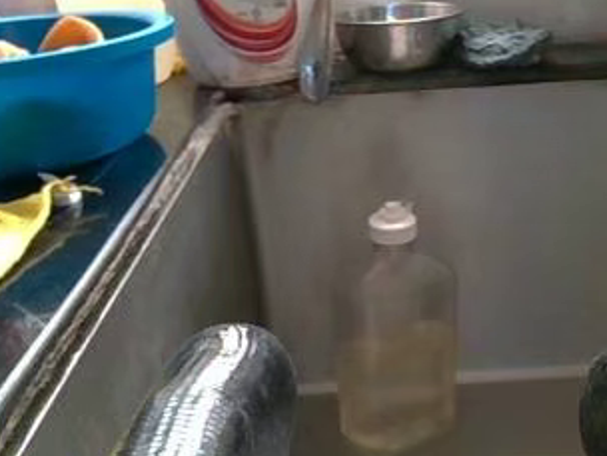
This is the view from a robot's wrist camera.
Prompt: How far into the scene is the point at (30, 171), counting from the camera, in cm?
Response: approximately 38 cm

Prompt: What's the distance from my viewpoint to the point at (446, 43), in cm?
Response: approximately 52 cm

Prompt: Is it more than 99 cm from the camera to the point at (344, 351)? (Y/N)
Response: N

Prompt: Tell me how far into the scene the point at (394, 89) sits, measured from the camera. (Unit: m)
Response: approximately 0.52 m

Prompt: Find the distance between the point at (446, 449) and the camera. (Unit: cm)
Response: approximately 53 cm

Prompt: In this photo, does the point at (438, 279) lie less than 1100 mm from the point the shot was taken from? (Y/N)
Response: Y

